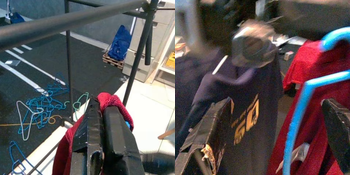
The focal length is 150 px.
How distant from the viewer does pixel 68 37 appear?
26.69 inches

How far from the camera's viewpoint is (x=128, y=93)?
24.94 inches

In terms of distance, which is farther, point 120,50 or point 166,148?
point 120,50

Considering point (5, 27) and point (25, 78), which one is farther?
point (25, 78)

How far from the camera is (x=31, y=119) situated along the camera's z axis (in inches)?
40.86

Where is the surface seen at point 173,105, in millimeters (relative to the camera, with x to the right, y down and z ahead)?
(764, 157, 1327)

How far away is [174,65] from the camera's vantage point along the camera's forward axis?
4.695 ft

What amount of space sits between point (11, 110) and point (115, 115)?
3.800 feet

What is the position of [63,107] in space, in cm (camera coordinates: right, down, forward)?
(-18.3, 15.8, 112.5)

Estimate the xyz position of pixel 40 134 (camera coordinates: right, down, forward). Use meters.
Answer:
(-0.310, 0.310, 0.966)

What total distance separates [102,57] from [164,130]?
3.228 ft

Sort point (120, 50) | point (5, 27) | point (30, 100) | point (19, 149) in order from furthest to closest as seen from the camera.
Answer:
point (120, 50)
point (30, 100)
point (19, 149)
point (5, 27)

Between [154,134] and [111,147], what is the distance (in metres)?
1.168

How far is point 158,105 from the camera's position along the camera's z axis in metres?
1.293

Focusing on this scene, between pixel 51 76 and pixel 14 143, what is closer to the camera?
pixel 14 143

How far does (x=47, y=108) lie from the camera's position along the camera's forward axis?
1.107m

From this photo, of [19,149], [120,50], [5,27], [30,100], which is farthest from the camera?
[120,50]

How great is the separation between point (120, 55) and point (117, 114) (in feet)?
5.122

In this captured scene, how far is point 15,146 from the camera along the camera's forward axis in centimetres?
89.1

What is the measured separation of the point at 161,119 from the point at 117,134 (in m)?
1.282

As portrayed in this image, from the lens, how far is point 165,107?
4.249ft

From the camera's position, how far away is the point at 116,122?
0.073 metres

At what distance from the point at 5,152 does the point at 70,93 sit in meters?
0.526
